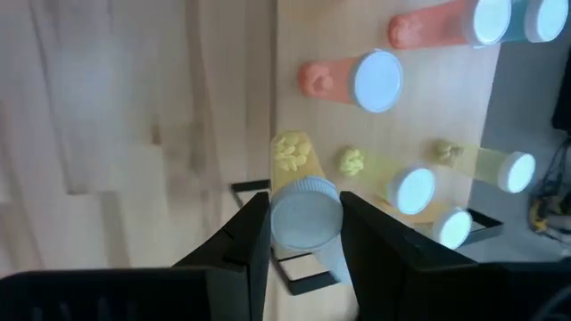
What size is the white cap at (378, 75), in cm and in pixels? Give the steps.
Physical span ≈ 2.6 cm
Edge pixels: (373, 112), (382, 51)
Apparent span = √((382 − 373)² + (112 − 51)²) = 62 px
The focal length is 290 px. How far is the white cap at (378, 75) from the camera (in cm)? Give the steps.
Depth = focal length × physical span / apparent span = 290 × 2.6 / 62 = 12.2 cm
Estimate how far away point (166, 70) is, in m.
0.279
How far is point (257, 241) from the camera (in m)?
0.071
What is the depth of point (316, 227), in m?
0.097
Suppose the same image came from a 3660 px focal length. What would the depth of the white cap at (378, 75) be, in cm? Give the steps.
Depth = focal length × physical span / apparent span = 3660 × 2.6 / 62 = 153.5 cm
